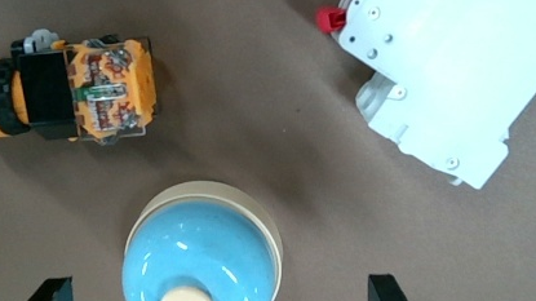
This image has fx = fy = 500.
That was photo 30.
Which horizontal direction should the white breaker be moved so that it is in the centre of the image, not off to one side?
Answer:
left
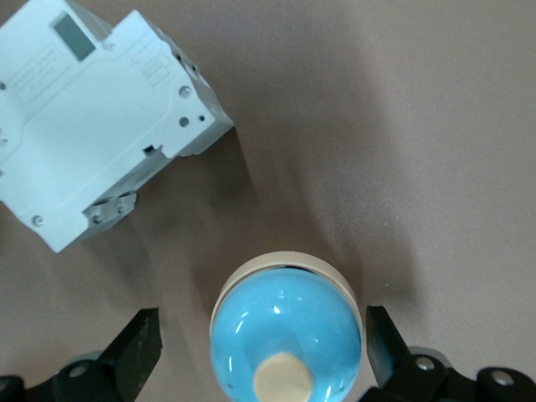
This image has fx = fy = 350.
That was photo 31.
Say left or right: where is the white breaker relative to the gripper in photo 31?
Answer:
left
